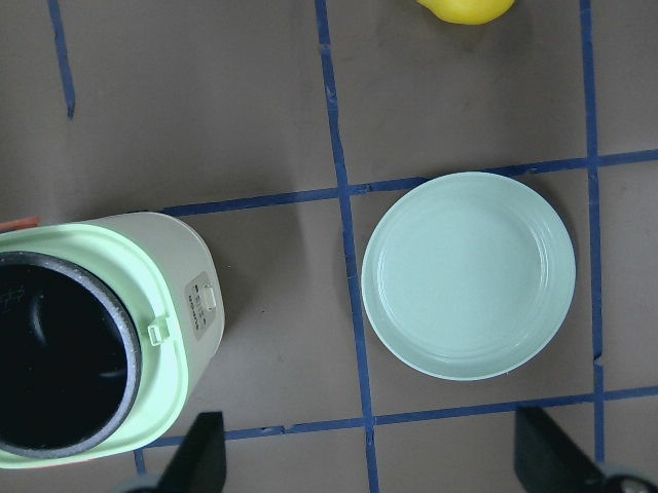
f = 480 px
### Estimate how far from the lens the spot at pixel column 441, row 467 is.
0.502 meters

### I want to know how far the button near column 210, row 298 is from the camera.
0.391 meters

### Tell me the distance from the camera to the spot at pixel column 414, row 239.
0.452 meters

### Say the depth of the spot at pixel column 72, row 341.
0.406 meters

### How far does the spot at pixel column 215, row 193 lie from the point of view of this shot?
0.458 meters

### What's the camera's distance to the spot at pixel column 509, row 211?
0.446 meters

